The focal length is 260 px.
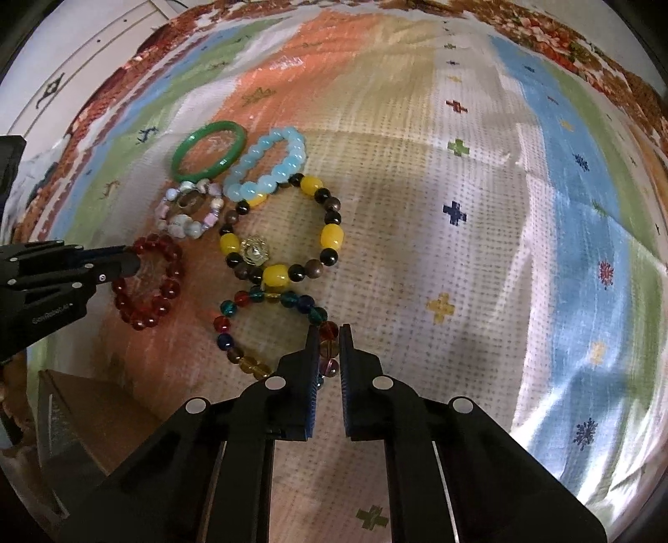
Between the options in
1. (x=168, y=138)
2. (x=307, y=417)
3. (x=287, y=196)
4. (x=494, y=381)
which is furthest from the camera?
(x=168, y=138)

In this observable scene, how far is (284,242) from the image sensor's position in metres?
0.147

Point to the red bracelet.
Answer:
[160,298]

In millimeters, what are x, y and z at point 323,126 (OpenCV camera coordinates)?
(-7, -113, 175)

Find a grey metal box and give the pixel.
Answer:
(79, 417)

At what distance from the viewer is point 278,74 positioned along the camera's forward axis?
21.8 centimetres

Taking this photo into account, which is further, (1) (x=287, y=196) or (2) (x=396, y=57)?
(2) (x=396, y=57)

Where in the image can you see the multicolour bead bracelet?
[250, 298]

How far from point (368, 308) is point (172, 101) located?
0.340 metres

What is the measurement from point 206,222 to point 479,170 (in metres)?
0.187

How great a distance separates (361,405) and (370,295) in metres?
0.069

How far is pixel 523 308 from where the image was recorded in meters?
0.114

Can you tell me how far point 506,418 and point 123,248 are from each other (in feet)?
0.907

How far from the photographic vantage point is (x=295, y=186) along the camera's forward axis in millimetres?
159

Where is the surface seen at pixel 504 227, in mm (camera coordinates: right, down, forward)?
(105, -28, 129)

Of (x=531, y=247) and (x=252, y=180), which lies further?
(x=252, y=180)

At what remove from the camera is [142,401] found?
0.124 metres

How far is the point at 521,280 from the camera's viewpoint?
0.118 metres

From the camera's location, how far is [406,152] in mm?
156

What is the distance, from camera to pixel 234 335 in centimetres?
13.2
